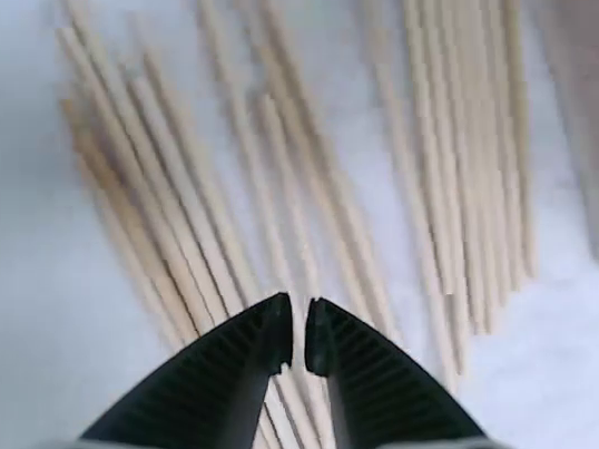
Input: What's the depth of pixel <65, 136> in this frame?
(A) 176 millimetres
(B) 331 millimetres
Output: A
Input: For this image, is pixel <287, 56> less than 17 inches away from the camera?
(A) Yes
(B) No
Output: A
